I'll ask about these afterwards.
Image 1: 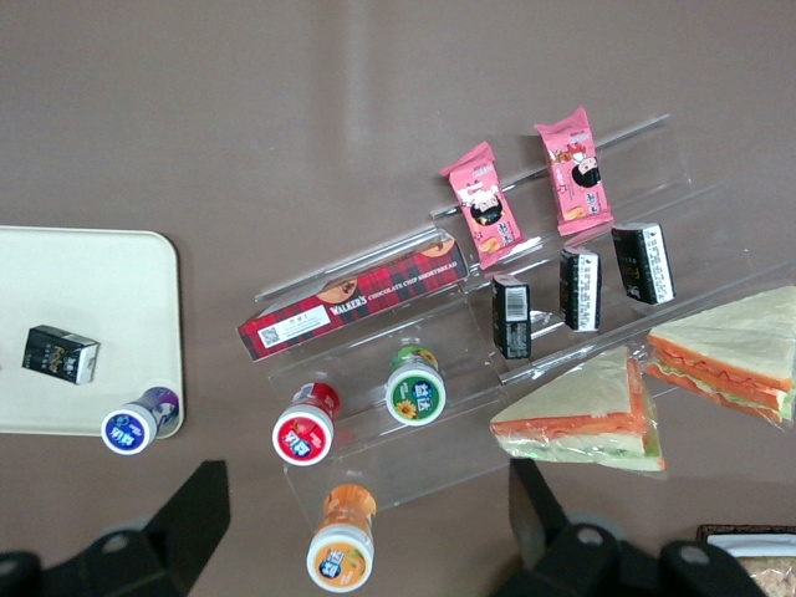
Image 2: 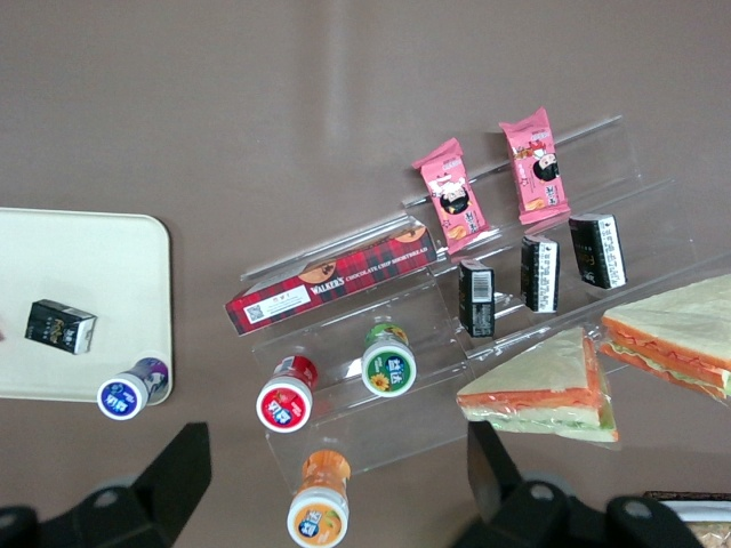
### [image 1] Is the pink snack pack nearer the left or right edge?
right

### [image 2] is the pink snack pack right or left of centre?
right

